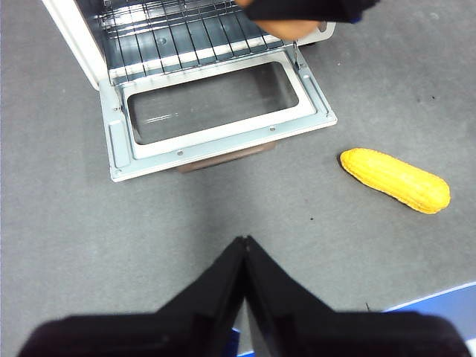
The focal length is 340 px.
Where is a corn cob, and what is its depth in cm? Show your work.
Position in the image: (413, 186)
Edges: (387, 194), (403, 161)
Apparent span = √((403 - 387)² + (194 - 161)²) = 37 px
True span ≈ 4.4 cm
Depth = focal length × true span / apparent span = 340 × 4.4 / 37 = 40.4 cm
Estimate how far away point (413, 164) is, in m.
0.460
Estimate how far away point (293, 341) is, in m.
0.053
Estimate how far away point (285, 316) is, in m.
0.062
